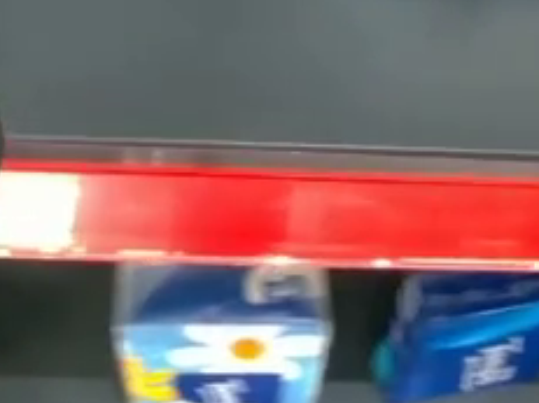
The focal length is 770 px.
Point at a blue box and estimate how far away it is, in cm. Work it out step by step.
Pixel: (222, 327)
Endpoints: (117, 356), (325, 356)
Apparent size = 325 - 117 = 208 px
True size: about 14.1 cm
Depth = focal length * true size / apparent size = 770 * 14.1 / 208 = 52.2 cm
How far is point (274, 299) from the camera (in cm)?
50.5
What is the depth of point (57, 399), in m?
0.672
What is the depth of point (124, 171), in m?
0.293
